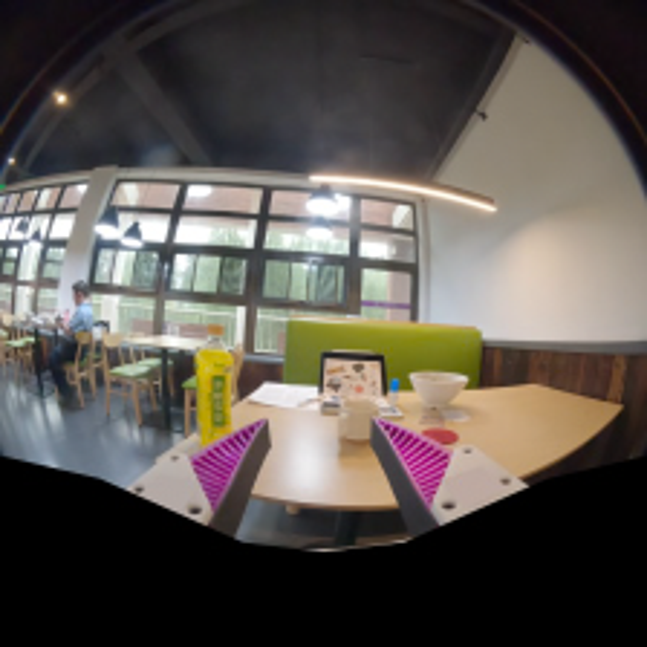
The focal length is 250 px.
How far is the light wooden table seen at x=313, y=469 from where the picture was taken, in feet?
1.2 feet.

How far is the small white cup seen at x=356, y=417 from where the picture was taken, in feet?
1.6 feet.

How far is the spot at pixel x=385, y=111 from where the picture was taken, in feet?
6.3 feet.

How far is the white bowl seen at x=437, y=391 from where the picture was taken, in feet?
2.3 feet.

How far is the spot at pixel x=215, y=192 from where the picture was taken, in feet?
10.6 feet.

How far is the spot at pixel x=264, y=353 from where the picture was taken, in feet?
11.1 feet.

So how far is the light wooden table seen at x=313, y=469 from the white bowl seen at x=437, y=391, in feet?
1.6 feet.

